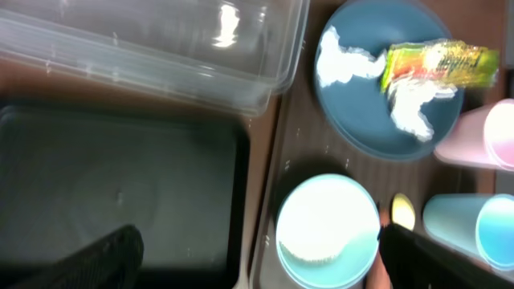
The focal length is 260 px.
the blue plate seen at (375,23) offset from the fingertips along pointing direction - 311 millimetres
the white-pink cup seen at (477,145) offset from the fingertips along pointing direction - 194 millimetres
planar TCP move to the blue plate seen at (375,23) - 155 millimetres to the right, 66 millimetres up
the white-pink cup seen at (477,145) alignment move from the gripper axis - 249 millimetres to the right, 58 millimetres down
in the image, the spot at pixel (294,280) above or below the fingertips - below
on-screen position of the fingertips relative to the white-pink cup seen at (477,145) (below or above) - below
